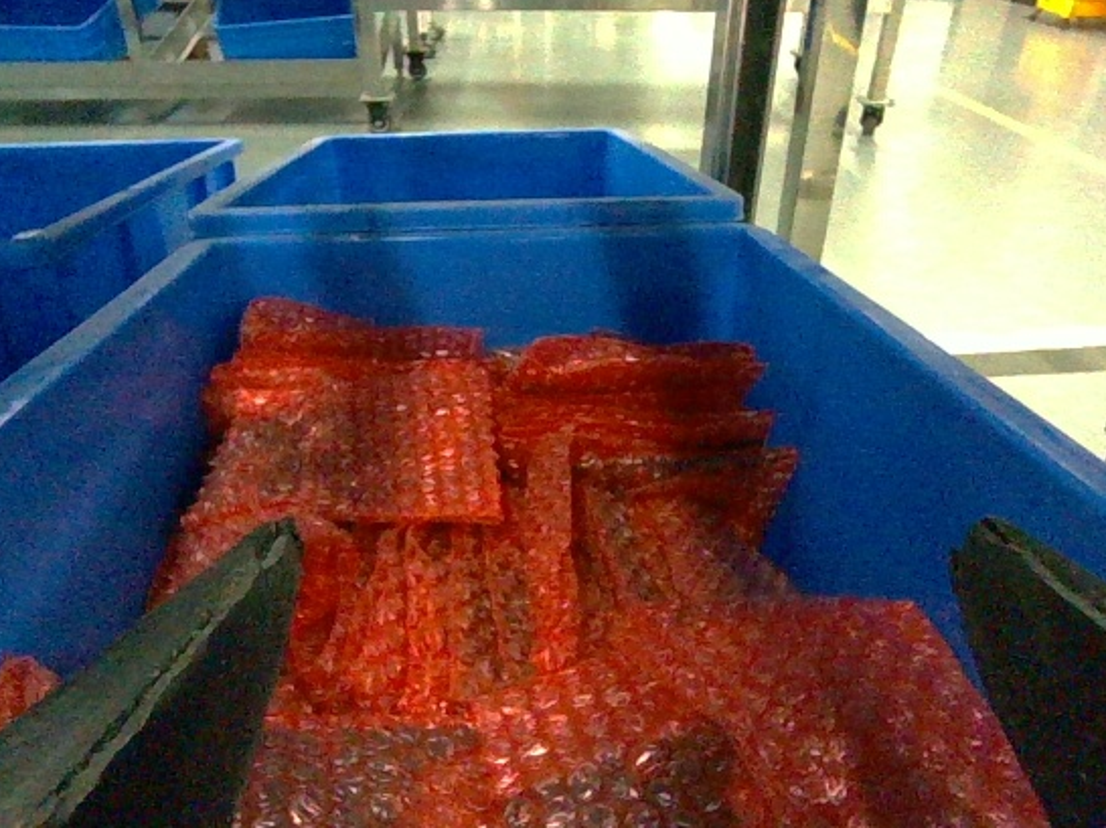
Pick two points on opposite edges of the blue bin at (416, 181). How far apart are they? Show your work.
Actual size: about 35.3 cm
Opposite edges: (230, 187), (700, 174)
Size in the image = sqrt((700 - 230)^2 + (187 - 174)^2) = 470 px
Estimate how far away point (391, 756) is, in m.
0.233
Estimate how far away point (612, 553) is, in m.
0.349
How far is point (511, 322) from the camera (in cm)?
52.5
